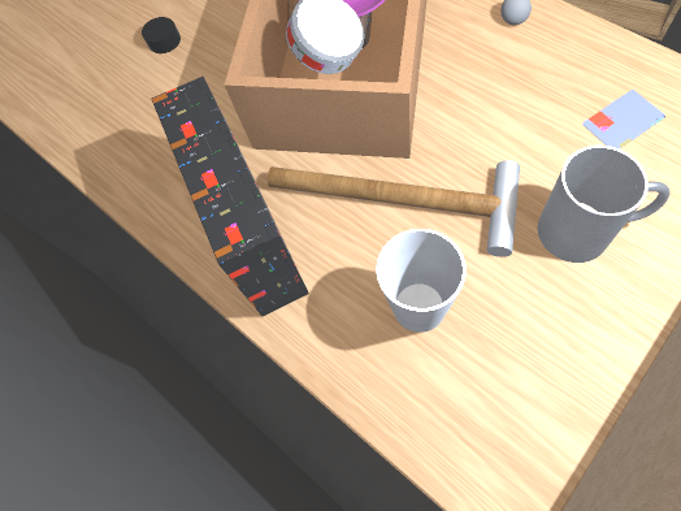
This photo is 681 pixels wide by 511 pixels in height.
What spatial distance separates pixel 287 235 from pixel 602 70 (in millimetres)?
455

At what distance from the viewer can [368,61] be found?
2.376ft

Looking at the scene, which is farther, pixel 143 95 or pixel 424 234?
pixel 143 95

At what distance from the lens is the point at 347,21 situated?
60.2 centimetres

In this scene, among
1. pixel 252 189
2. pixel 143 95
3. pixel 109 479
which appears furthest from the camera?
pixel 143 95

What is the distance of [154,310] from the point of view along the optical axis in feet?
5.452

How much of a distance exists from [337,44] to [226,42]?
0.831 feet

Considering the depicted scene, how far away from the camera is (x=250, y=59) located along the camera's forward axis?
61.4 centimetres

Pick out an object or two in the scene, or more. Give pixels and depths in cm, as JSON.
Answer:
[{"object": "mug", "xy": [598, 190], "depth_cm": 56.9}, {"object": "cup", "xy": [420, 277], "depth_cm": 57.6}, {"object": "box", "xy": [228, 198], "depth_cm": 48.7}]

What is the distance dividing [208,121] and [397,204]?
234 millimetres

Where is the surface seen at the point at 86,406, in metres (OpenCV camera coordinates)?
(-0.235, 0.139, 0.516)

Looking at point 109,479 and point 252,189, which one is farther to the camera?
point 252,189

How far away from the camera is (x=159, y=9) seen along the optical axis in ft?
2.675

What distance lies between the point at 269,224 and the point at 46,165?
1779 millimetres

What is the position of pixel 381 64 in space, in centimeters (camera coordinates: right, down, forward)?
(5.5, -25.8, 72.0)

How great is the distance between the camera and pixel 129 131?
2.382ft

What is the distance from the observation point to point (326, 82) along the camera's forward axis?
0.568 metres

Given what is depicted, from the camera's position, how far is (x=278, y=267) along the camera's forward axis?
51.6 cm
